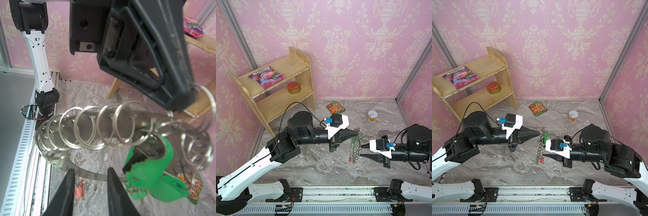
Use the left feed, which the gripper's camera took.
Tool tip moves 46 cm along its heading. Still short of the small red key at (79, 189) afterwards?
No.

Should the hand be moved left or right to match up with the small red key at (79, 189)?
Left.

